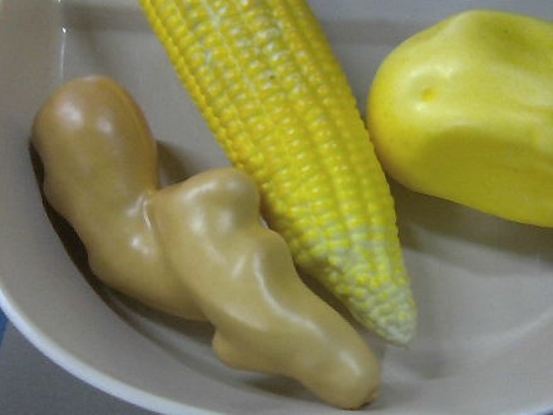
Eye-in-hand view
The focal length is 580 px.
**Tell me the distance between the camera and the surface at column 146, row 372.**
16.0 cm

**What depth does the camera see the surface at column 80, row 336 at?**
15.9 cm

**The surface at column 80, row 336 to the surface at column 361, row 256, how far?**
8.1 cm

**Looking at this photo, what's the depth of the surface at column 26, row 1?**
21.9 cm

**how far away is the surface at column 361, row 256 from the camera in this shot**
17.1 cm

